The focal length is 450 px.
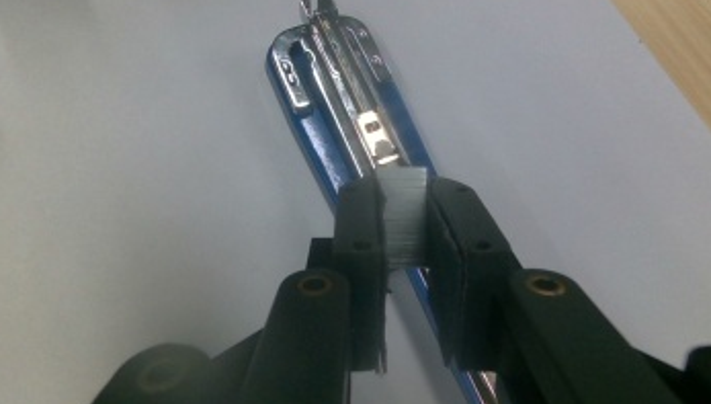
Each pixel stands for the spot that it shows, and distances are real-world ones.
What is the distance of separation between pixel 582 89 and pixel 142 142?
236 millimetres

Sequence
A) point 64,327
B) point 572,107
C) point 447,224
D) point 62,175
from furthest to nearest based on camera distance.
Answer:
point 572,107 → point 62,175 → point 64,327 → point 447,224

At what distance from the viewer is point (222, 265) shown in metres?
0.20

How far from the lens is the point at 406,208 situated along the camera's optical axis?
0.317ft

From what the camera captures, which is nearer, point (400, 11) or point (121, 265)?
point (121, 265)

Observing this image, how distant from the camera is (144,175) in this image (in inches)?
8.41

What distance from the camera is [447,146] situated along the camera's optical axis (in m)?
0.23

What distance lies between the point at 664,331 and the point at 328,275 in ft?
0.67

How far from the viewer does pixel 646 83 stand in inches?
9.79

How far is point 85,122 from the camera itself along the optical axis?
22.1 centimetres

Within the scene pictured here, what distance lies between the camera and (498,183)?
8.79 inches

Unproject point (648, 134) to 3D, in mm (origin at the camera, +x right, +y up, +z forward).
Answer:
(160, 37, 238)

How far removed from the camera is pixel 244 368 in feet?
0.20

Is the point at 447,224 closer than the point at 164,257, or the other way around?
the point at 447,224

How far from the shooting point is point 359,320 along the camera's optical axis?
0.07 meters

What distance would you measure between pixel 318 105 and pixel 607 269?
15.9cm

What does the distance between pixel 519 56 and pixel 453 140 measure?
7.0 centimetres

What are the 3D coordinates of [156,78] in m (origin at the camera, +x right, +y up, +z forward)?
(-0.104, 0.064, 0.231)

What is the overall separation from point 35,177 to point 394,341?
18.3 centimetres

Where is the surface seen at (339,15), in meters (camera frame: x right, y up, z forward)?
(-0.008, 0.098, 0.229)

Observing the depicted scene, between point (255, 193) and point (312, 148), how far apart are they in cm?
3.5

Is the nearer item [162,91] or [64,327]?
[64,327]

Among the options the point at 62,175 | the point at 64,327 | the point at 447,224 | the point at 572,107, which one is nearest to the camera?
the point at 447,224
